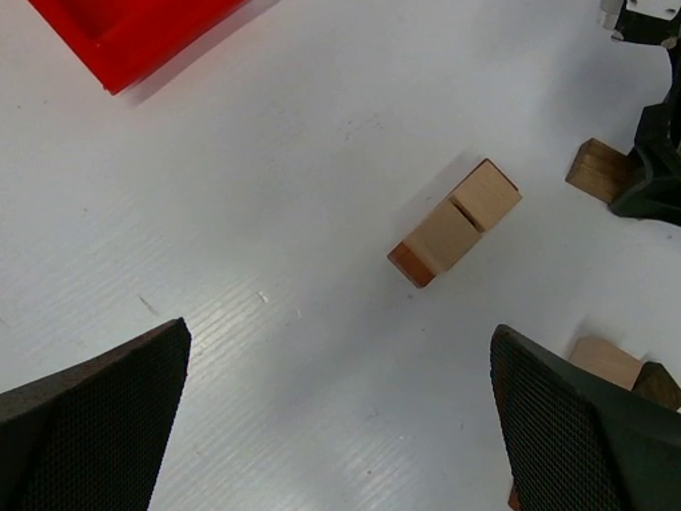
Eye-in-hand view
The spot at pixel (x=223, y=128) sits 34 cm from the camera.
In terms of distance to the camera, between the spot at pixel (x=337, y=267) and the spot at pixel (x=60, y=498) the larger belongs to the spot at pixel (x=337, y=267).
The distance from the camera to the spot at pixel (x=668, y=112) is 23 cm.
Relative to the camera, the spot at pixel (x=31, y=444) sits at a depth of 8 cm.
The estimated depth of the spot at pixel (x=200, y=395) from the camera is 32 cm.
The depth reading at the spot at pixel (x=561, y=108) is 35 cm.
